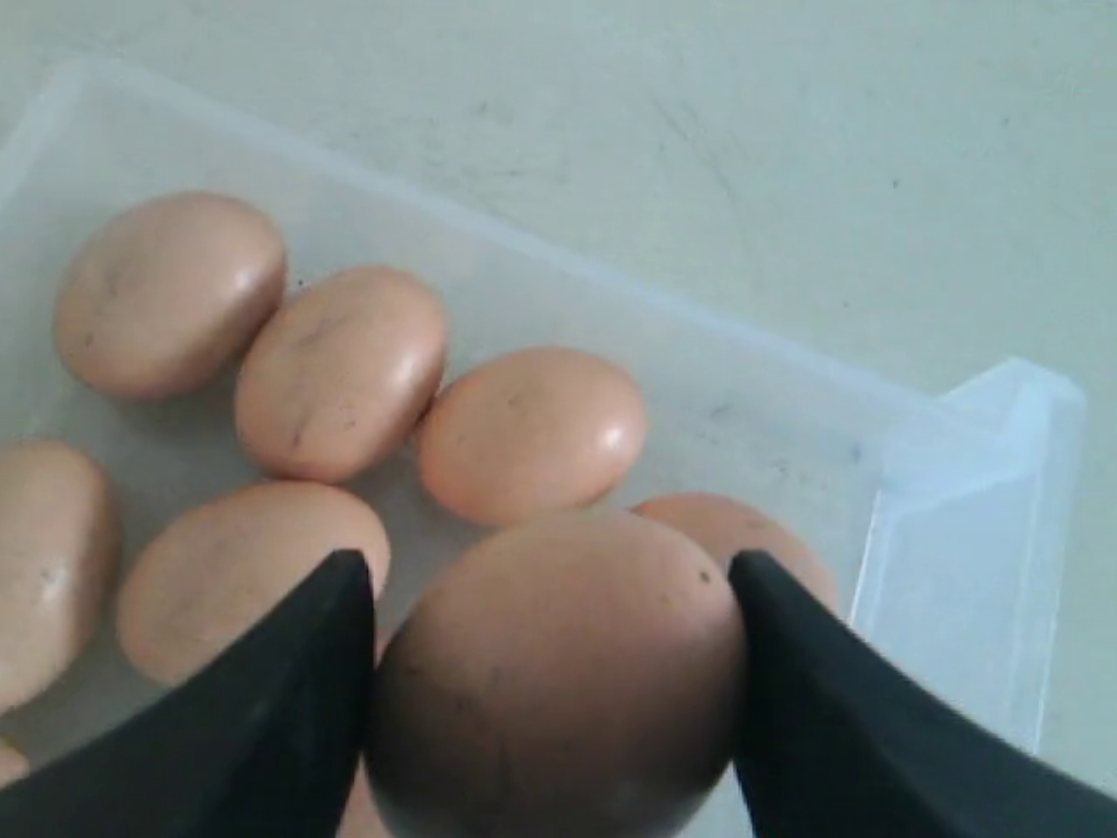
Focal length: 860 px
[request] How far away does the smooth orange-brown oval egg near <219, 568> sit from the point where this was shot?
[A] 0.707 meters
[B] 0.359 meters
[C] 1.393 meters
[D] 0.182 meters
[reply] D
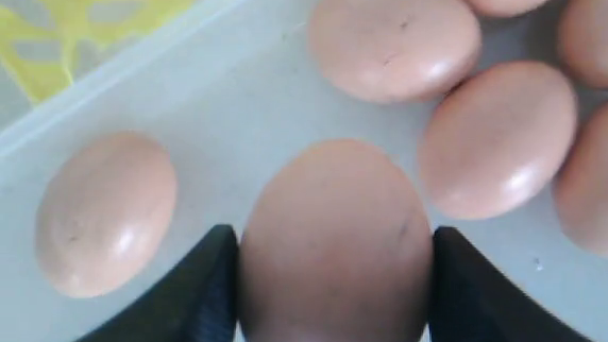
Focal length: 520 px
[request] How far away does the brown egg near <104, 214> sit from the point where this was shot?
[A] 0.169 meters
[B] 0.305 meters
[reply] A
